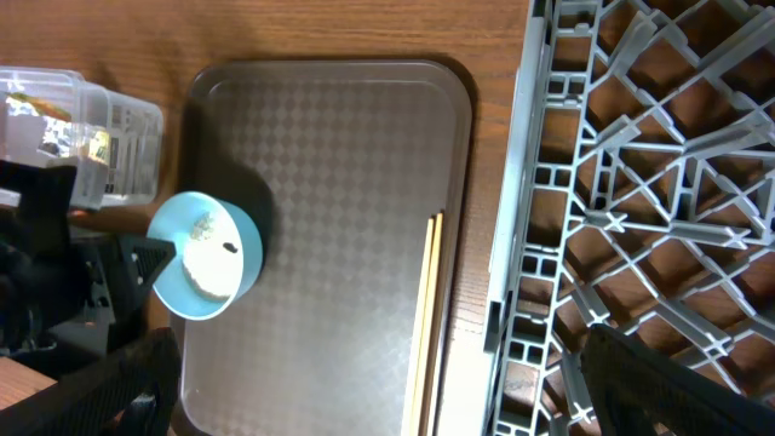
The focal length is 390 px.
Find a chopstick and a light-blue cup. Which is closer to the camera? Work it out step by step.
Chopstick: at (415, 405), depth ≈ 34.0 cm
Light-blue cup: at (184, 210), depth ≈ 38.8 cm
Comparison: 34.0 < 38.8
Closer: chopstick
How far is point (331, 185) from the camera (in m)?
0.367
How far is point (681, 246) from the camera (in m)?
0.270
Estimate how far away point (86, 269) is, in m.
0.300
